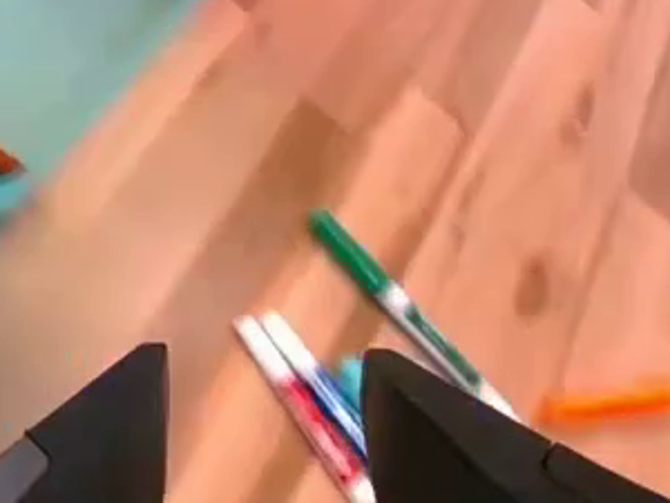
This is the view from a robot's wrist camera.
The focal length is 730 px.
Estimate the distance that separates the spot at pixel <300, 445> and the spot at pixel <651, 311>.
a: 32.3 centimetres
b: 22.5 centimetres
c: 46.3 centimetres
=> b
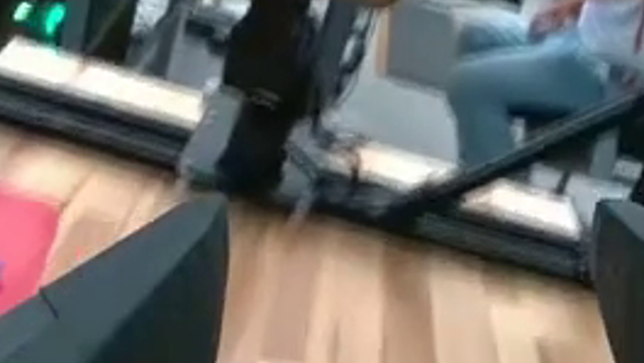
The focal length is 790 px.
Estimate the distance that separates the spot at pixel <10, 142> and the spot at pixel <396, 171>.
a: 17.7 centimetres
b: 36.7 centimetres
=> b
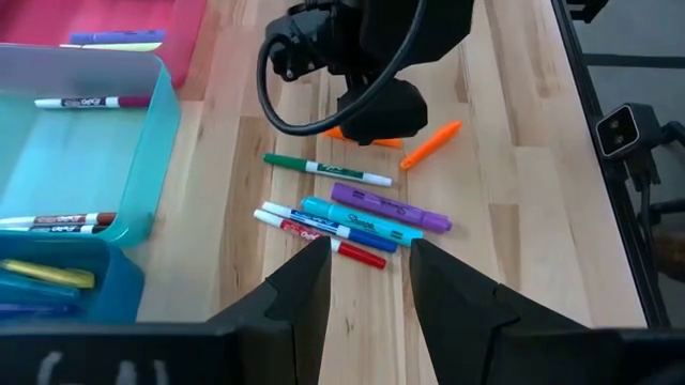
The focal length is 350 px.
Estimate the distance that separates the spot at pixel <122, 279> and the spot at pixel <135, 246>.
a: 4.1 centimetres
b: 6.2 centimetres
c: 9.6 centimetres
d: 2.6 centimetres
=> b
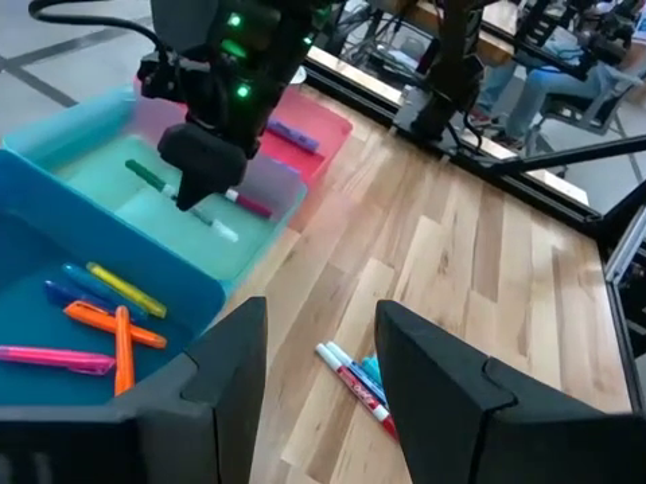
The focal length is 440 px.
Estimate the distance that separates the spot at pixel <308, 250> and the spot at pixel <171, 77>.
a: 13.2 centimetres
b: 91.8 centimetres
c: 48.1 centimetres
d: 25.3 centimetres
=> d
